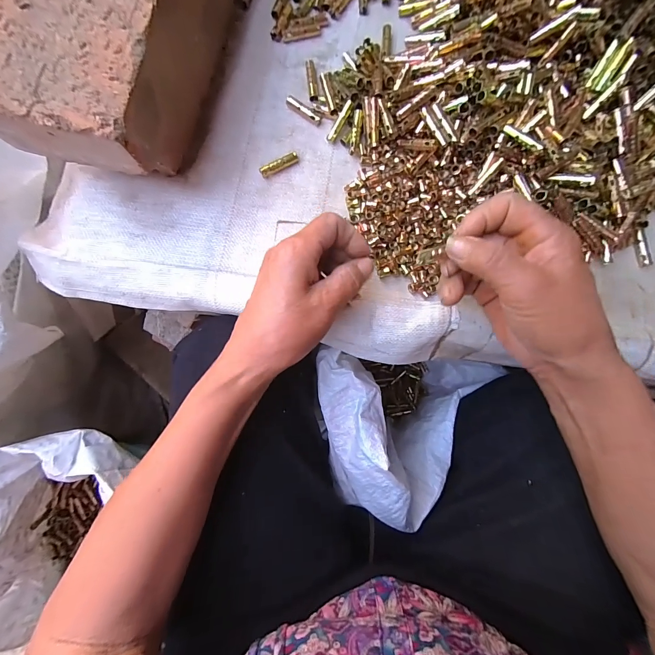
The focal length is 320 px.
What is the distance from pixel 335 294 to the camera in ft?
0.71

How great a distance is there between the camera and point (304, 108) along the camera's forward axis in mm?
320

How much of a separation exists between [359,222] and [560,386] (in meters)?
0.21

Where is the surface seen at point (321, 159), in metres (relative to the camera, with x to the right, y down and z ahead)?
(-0.006, -0.170, 0.321)

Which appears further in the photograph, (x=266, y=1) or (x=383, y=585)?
(x=266, y=1)

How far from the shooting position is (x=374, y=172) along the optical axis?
31.2cm

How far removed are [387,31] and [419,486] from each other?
21.10 inches

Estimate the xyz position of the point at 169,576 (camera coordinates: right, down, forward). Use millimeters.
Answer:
(-109, 171, 218)

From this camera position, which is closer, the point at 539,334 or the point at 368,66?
the point at 539,334

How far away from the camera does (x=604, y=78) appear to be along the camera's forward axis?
0.30 meters

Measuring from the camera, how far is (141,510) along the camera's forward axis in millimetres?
202

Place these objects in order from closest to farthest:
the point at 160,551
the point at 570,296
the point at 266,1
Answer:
the point at 570,296 < the point at 160,551 < the point at 266,1

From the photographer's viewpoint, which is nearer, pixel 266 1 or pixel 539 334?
pixel 539 334

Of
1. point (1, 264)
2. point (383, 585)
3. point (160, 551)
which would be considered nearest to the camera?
point (160, 551)

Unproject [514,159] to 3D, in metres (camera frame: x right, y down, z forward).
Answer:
(0.170, -0.153, 0.289)

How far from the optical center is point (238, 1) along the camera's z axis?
334 mm

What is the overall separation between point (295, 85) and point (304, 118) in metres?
0.04

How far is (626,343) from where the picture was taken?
29.3 cm

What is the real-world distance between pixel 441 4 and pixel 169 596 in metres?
0.57

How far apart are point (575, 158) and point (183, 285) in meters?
0.38

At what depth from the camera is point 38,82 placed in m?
0.21

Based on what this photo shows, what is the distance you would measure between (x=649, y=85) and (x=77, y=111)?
47.2 centimetres

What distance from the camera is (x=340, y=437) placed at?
0.35 metres
